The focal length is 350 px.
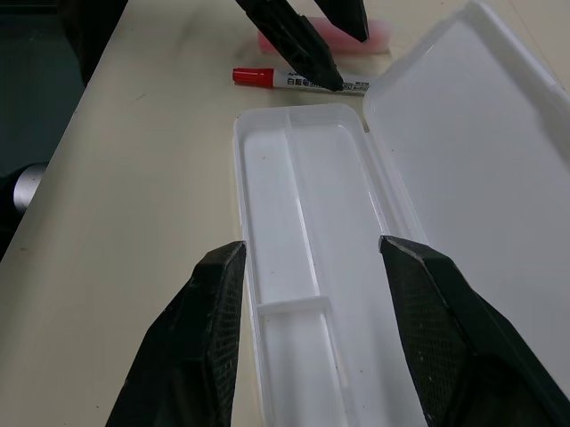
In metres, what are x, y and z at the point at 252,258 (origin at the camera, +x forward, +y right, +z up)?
(0.197, -0.016, -0.025)

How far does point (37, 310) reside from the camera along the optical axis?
17.9cm

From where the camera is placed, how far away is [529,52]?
159 millimetres

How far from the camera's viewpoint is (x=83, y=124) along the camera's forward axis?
24.7cm

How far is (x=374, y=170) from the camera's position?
0.224m

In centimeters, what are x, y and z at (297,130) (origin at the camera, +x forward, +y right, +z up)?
(24.6, 1.2, 5.8)

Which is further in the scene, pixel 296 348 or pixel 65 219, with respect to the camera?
pixel 65 219

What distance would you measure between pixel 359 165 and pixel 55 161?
20.0 centimetres

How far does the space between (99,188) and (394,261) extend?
193mm

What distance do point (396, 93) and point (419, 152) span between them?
0.046 meters

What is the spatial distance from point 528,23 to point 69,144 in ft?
1.349

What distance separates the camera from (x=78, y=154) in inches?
9.18

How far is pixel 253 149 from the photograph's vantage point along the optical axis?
0.777ft

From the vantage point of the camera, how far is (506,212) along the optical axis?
16.0 centimetres

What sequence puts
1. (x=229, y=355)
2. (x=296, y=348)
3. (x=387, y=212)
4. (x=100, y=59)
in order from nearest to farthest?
(x=229, y=355), (x=296, y=348), (x=387, y=212), (x=100, y=59)

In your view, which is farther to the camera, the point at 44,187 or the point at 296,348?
the point at 44,187

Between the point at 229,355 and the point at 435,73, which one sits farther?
the point at 435,73

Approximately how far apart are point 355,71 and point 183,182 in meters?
0.163

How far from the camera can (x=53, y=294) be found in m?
0.184

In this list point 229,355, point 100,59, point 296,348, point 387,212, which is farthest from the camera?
point 100,59

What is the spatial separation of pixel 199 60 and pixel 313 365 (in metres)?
0.243

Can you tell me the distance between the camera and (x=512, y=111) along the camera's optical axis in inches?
6.43

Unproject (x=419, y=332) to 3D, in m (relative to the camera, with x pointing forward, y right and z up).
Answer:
(0.076, 0.030, -0.026)
